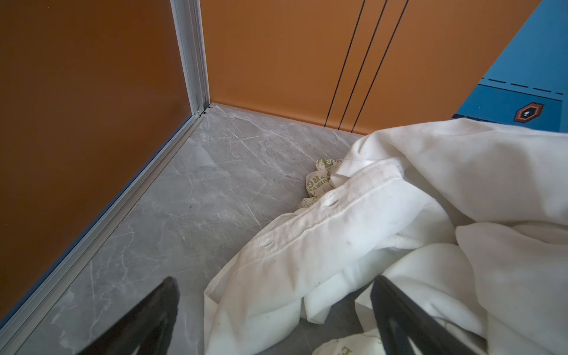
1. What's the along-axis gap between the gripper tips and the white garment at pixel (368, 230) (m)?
0.075 m.
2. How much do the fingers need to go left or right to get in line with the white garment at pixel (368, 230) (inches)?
Right 3.2 in.
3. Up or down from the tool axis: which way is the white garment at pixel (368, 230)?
Down.
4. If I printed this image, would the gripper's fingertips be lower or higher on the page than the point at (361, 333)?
Higher.
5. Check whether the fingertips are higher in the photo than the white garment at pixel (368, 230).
No.
